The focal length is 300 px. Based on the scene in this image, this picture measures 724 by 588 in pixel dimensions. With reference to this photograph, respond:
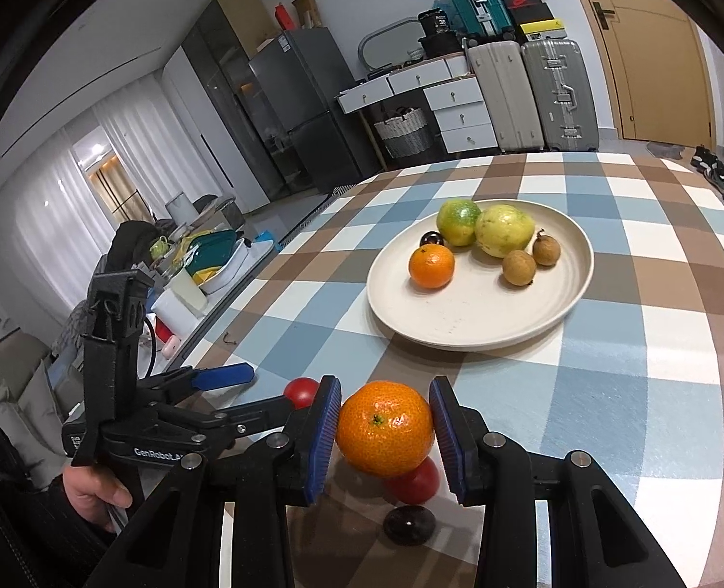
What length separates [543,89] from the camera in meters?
1.168

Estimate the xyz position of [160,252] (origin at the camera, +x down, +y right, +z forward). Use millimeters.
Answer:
(-246, -1116, 1353)

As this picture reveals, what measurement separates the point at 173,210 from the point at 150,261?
1.333 ft

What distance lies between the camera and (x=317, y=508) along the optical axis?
152 mm

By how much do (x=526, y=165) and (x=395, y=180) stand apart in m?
0.264

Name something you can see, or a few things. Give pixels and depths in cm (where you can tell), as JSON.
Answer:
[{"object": "mandarin", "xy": [385, 428], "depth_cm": 9.6}, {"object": "plate", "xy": [472, 326], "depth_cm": 20.9}, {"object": "checked table", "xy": [660, 413]}, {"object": "tabletop", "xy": [636, 413]}]

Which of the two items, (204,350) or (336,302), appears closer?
(336,302)

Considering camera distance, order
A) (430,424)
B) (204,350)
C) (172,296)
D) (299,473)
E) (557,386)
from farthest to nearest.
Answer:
(172,296) → (204,350) → (557,386) → (430,424) → (299,473)

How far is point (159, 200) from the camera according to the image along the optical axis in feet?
9.545

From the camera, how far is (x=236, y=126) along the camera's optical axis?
2.693m

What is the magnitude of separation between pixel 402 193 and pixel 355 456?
472mm

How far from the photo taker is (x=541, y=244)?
0.210 m

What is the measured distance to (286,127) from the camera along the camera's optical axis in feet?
7.741

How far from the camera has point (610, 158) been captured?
0.320m

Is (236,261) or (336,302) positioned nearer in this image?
(336,302)

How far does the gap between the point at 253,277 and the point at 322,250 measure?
1.657 feet

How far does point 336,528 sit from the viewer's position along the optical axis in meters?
0.136

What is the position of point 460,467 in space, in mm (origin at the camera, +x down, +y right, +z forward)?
(45, 25, 64)
